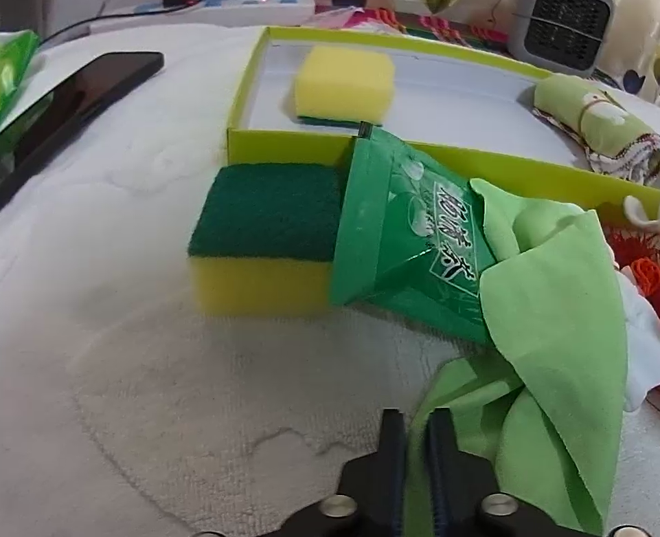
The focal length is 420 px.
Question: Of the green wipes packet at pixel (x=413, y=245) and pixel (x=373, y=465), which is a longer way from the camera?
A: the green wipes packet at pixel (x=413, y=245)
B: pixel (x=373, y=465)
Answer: A

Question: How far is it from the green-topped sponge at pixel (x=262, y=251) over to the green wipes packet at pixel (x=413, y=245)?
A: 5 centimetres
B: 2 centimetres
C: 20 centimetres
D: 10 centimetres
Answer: A

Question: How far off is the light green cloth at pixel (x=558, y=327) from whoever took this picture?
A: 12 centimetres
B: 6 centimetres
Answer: A

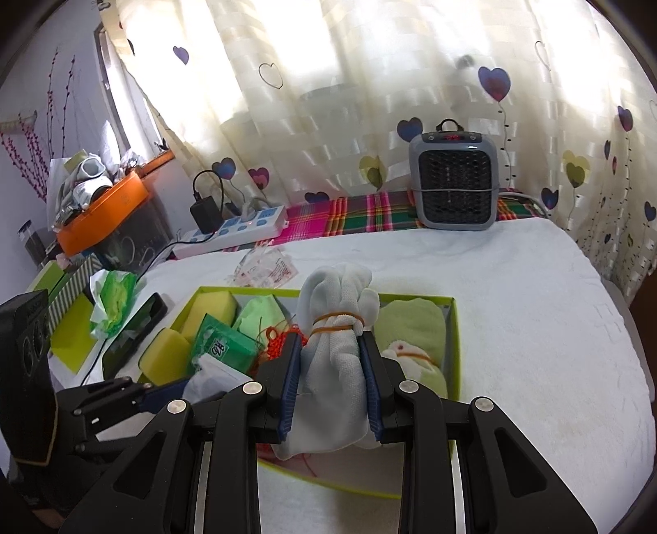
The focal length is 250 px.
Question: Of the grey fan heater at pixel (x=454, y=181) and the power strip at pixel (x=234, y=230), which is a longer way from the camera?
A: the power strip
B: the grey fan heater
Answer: A

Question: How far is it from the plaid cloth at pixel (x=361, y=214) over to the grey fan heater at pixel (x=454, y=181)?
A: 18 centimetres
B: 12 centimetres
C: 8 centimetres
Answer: A

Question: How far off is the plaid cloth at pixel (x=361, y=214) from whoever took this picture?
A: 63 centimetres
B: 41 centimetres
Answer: B

